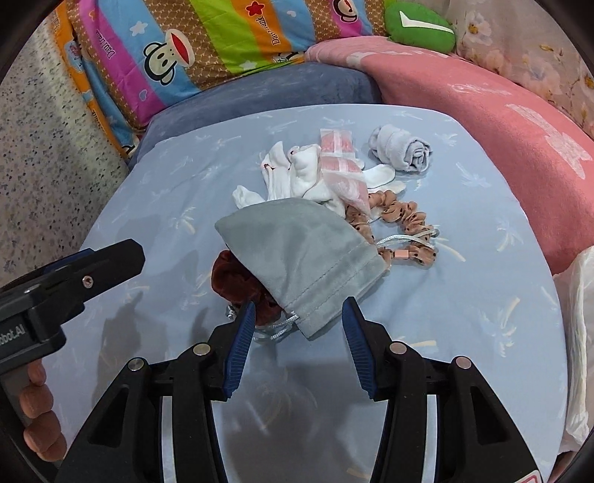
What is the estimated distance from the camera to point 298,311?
131 mm

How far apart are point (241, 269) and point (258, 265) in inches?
0.50

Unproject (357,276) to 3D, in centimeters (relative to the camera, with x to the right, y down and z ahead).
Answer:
(3.5, 1.6, 13.5)

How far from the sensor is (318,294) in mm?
132

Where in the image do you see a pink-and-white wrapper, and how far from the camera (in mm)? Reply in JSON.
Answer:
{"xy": [342, 167], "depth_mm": 195}

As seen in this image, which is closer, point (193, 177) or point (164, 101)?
point (193, 177)

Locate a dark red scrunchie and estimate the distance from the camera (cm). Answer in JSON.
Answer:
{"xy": [238, 282], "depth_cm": 13.7}

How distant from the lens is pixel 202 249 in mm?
205

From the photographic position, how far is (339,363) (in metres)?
0.130

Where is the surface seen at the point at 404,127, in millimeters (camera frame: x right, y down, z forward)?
(155, -177, 276)

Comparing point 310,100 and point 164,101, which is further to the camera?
point 164,101

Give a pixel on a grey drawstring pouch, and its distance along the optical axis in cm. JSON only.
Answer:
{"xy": [301, 256], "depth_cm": 13.6}

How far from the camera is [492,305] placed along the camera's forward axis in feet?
0.408

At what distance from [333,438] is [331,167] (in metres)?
0.209

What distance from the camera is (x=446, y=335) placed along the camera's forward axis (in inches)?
4.89

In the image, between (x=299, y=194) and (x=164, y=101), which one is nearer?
(x=299, y=194)

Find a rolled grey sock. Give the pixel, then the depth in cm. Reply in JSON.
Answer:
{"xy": [401, 149], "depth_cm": 18.7}

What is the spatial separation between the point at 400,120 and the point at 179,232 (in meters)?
0.345

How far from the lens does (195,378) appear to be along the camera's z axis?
2.40 inches

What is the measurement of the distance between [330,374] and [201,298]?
0.118 m

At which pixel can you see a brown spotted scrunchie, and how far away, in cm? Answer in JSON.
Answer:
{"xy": [405, 223], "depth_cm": 16.9}

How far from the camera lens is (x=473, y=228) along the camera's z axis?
165 millimetres
